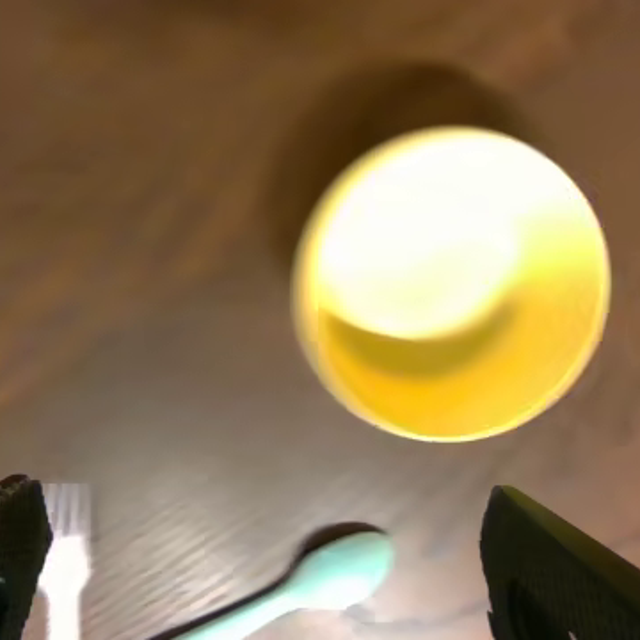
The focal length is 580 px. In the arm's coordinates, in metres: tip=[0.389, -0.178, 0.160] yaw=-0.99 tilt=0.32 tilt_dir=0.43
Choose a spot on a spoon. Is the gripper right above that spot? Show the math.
Spoon: at (304, 578)
Where the gripper would land: (239, 353)
Offset right in the image ≈ 0.032 m
Offset up in the image ≈ -0.112 m
Image right, in the arm's axes = (cos(yaw), sin(yaw)) = (cos(-0.99), sin(-0.99)) = (0.549, -0.836)
Image up, in the arm's axes = (-sin(yaw), cos(yaw)) = (0.836, 0.549)
Move = offset right · image right + offset up · image up = 0.032 · (0.549, -0.836) + (-0.112) · (0.836, 0.549) = (-0.076, -0.088) m
Target = tip + move = (0.389, -0.178) + (-0.076, -0.088) = (0.313, -0.266) m
Distance to move = √((-0.076)² + (-0.088)²) = 0.116 m
Lined up (within 0.02 m)? 0.116 ≥ 0.02, so no
